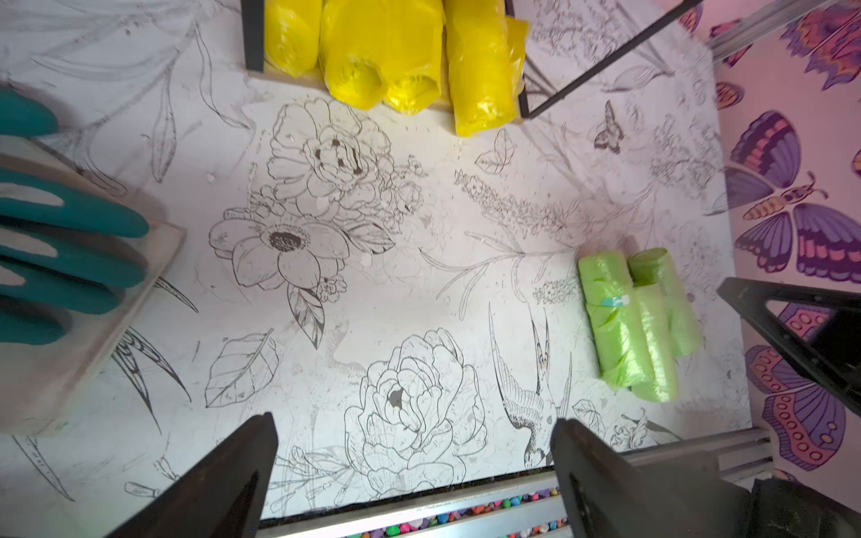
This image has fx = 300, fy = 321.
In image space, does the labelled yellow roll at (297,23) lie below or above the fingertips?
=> above
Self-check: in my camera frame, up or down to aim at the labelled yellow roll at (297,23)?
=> up
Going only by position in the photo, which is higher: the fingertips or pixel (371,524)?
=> the fingertips
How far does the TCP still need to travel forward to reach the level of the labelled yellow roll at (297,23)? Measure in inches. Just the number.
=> 7.4
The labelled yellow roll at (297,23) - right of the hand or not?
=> no
